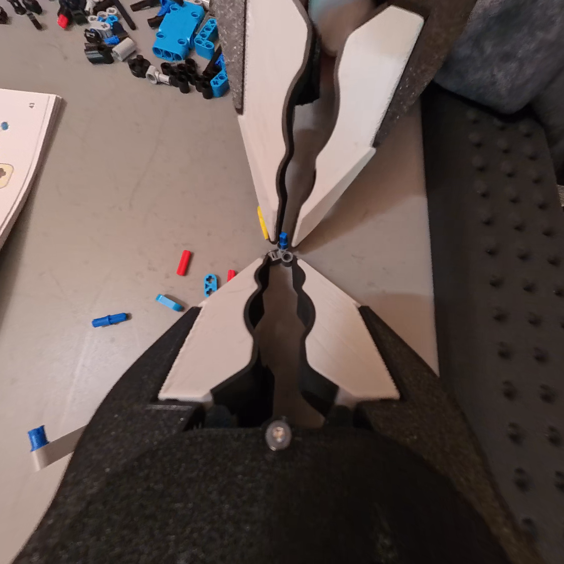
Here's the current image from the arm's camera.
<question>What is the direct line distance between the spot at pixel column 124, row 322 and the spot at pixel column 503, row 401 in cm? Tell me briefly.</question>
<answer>Around 21.9 cm, point to point.</answer>
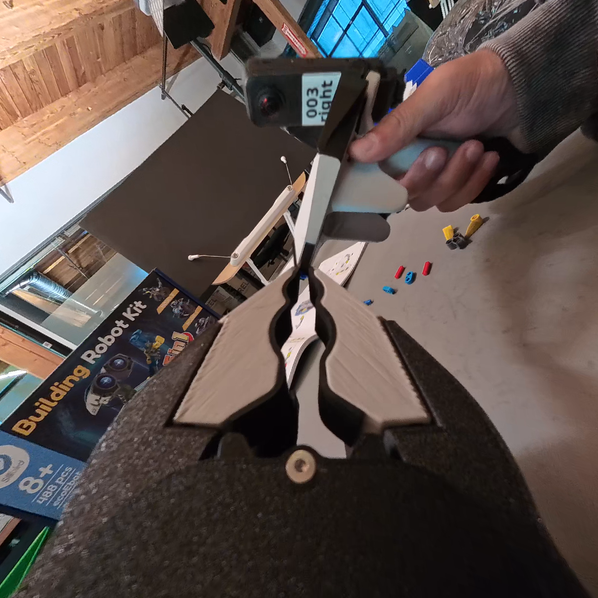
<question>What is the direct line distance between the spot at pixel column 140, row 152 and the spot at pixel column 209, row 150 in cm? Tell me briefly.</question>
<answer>Around 403.8 cm, point to point.</answer>
